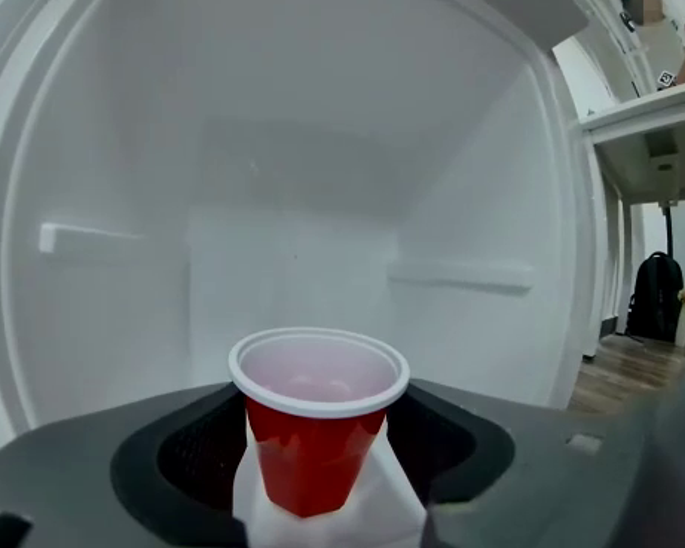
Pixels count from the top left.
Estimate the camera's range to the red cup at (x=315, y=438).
6.5 cm

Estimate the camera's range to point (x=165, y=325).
16.3 cm

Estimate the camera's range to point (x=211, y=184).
17.1 cm

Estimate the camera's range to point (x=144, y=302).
15.5 cm

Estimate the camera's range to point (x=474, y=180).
14.0 cm

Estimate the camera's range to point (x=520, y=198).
10.9 cm

